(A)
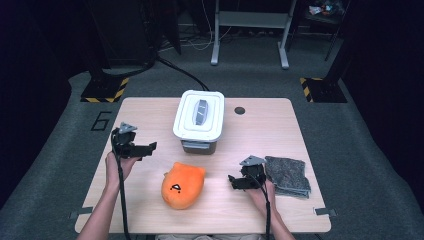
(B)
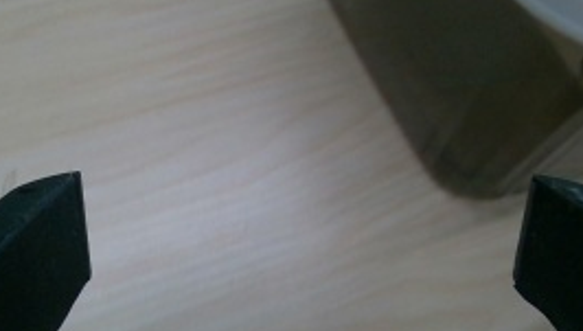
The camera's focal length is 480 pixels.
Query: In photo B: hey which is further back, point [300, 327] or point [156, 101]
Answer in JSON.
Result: {"answer": "point [156, 101]"}
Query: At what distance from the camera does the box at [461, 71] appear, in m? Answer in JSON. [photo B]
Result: {"answer_m": 0.231}
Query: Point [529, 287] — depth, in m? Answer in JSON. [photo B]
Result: {"answer_m": 0.093}
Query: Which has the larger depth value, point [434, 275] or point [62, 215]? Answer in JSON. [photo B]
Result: {"answer": "point [434, 275]"}
